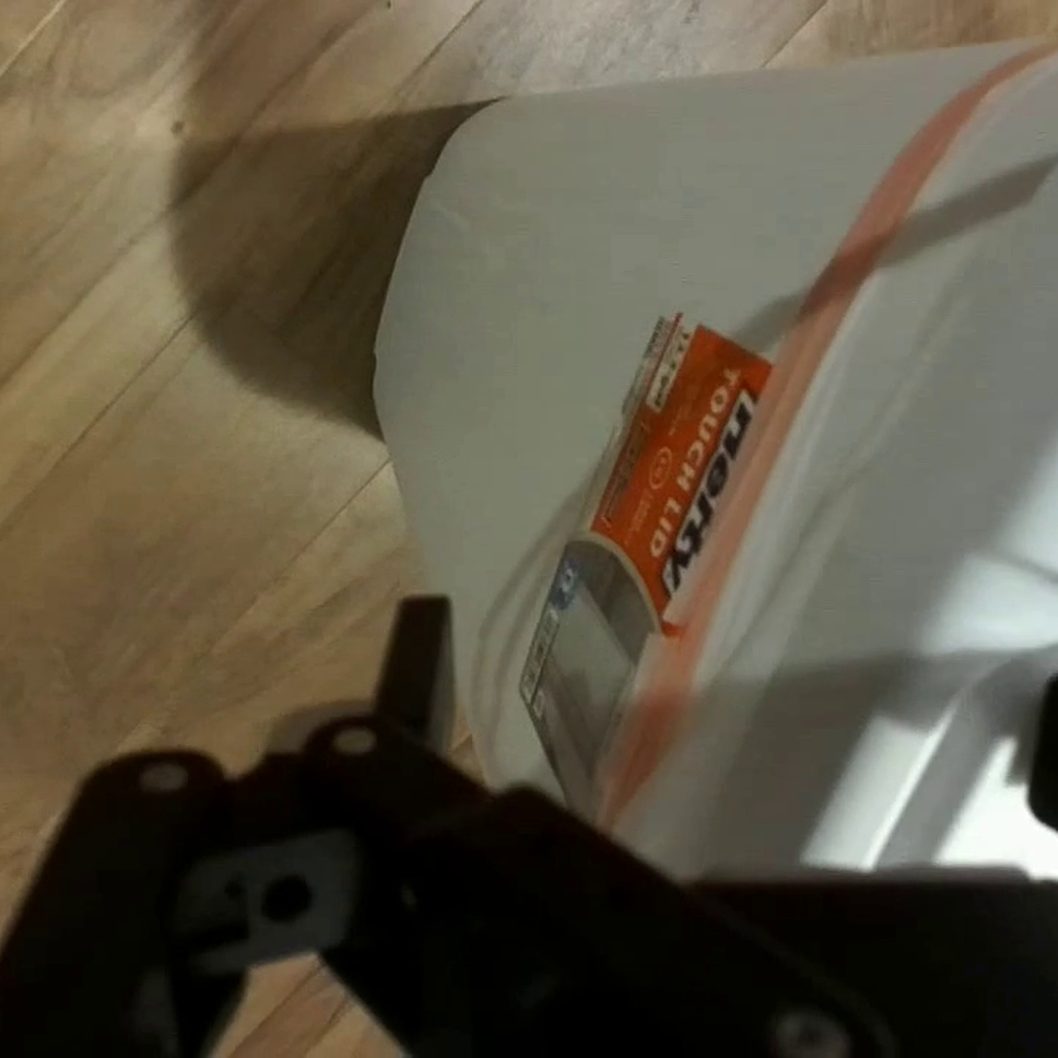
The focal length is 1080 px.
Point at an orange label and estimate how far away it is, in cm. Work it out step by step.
Location: (707, 376)
Endpoints: (634, 566), (721, 335)
Span in the image = √((721 − 634)² + (566 − 335)²) = 247 px
Real span ≈ 5.6 cm
Distance from the camera = focal length × real span ÷ span in the image = 1080 × 5.6 ÷ 247 = 24.5 cm
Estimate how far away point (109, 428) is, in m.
0.661
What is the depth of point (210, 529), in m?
0.703
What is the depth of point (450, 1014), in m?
0.099
